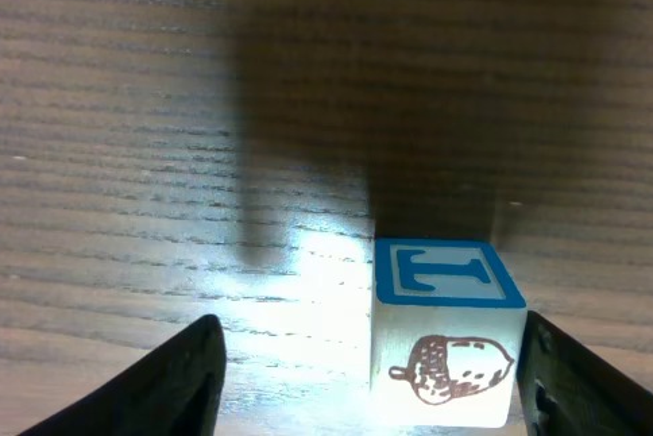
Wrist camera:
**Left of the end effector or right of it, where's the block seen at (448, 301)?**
right

